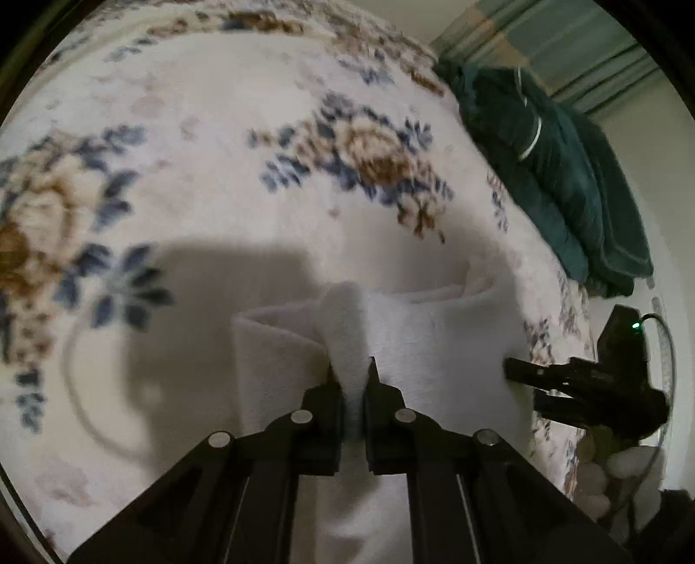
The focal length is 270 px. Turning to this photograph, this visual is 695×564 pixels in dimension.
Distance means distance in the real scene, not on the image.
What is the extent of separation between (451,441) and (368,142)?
10.99 inches

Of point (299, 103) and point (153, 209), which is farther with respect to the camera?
point (299, 103)

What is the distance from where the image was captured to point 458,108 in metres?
0.436

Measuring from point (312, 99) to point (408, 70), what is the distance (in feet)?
1.074

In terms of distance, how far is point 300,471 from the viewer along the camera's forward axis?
65mm

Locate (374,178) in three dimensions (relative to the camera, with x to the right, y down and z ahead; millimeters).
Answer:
(22, -113, 241)

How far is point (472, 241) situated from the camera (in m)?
0.296

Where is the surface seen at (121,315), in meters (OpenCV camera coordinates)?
(-0.120, 0.010, 0.101)

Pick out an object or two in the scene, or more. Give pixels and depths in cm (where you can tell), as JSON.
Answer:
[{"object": "small white knit garment", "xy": [435, 347]}, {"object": "striped curtain", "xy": [565, 44]}, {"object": "dark green garment", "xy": [543, 152], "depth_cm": 36.6}, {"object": "floral blanket", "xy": [217, 152], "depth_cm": 15.6}]

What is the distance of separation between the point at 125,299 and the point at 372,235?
185mm

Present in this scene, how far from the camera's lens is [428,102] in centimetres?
36.8

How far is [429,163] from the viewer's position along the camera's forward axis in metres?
0.300

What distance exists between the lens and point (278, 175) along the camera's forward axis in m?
0.180

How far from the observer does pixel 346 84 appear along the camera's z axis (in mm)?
265

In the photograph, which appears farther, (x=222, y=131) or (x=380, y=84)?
(x=380, y=84)

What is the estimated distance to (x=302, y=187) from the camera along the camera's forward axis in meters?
0.192

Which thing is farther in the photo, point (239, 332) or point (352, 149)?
point (352, 149)

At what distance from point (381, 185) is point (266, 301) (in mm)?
162
